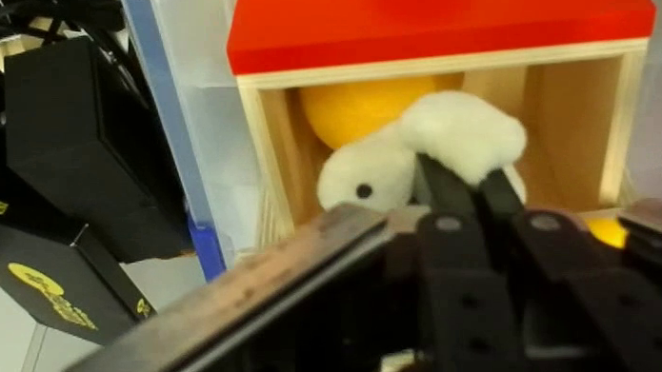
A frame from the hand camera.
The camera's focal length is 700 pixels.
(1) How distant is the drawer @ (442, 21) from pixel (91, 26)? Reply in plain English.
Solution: The segment joining pixel (91, 26) and the drawer @ (442, 21) has a length of 319 mm.
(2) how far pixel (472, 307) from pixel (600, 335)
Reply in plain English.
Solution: In the real scene, pixel (472, 307) and pixel (600, 335) are separated by 17 mm, point to point.
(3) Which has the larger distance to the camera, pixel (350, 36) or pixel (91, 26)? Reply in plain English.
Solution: Seen from the camera, of pixel (350, 36) and pixel (91, 26) the further one is pixel (91, 26).
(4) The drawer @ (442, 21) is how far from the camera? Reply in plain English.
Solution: The photo places the drawer @ (442, 21) at a depth of 189 mm.
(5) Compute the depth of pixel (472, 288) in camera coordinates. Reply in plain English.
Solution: In camera coordinates, pixel (472, 288) has a depth of 102 mm.
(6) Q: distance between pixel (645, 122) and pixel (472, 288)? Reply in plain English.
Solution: Going straight from pixel (645, 122) to pixel (472, 288) covers 283 mm.
